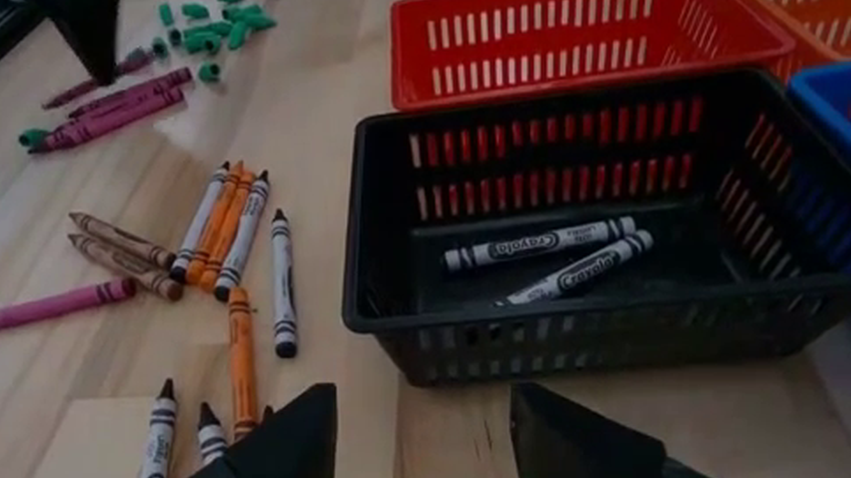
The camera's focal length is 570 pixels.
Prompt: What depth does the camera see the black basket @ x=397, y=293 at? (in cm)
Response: About 21.7 cm.

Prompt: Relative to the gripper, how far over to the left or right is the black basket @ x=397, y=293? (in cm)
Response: 0.5 cm left to line up with the black basket @ x=397, y=293.

